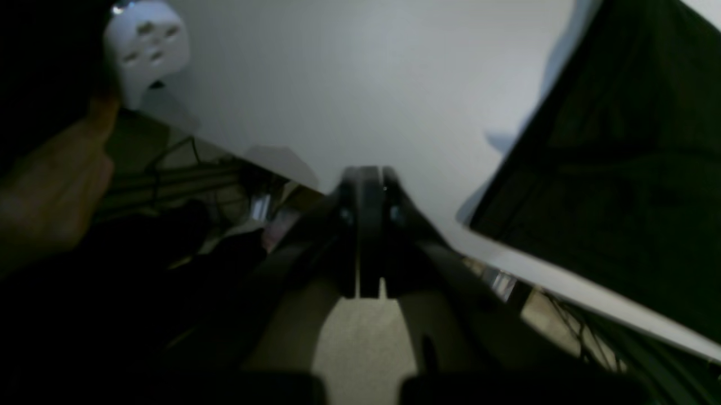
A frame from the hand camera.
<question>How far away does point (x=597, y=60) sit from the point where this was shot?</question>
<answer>The camera is 21.3 centimeters from point (x=597, y=60).</answer>
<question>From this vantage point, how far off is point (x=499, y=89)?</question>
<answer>It's about 22.6 centimeters away.</answer>
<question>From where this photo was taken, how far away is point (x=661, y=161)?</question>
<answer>Around 21.8 centimeters.</answer>
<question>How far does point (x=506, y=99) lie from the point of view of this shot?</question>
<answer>Somewhere near 22.7 centimeters.</answer>
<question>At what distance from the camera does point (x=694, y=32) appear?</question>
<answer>It's about 20.2 centimeters away.</answer>
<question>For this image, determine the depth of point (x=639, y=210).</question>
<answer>It's about 22.6 centimeters away.</answer>
